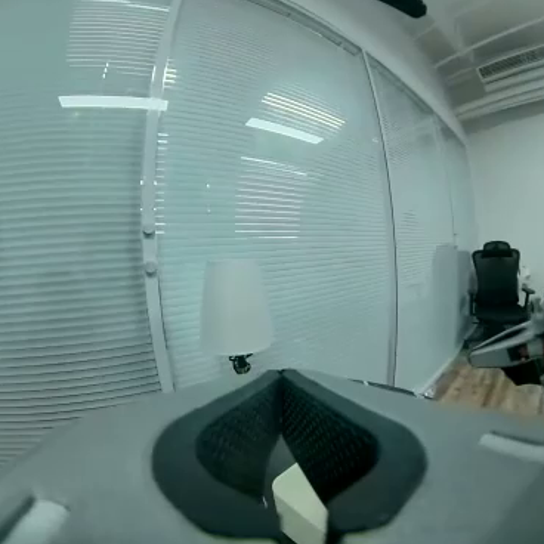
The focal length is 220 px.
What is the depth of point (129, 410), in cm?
6.2
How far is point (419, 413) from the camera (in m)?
0.063
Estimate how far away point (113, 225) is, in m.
0.465
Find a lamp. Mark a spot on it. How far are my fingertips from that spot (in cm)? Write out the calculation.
Where the fingertips would meet: at (295, 367), depth ≈ 11.0 cm
Lamp: at (234, 315), depth ≈ 38.8 cm
Ahead = object depth − fingertip depth = 38.8 − 11.0 = 27.8 cm
Right of the fingertips ≈ -9.1 cm
Down from the fingertips ≈ 3.7 cm
Total distance = √(ahead² + right² + down²) = √(27.8² + (-9.1)² + 3.7²) = 29.5 cm
